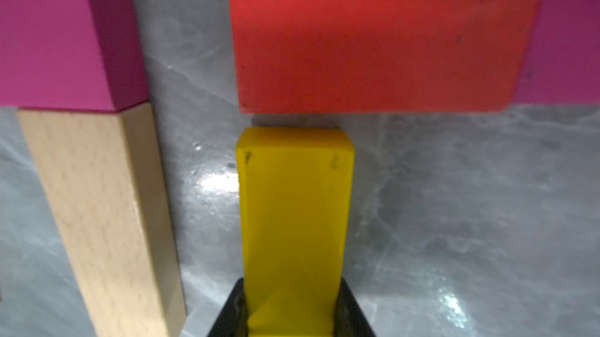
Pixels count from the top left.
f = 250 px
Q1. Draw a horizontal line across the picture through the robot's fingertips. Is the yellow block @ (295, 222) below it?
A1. no

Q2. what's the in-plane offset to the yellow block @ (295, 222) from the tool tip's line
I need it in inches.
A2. right by 0.1, then up by 1.6

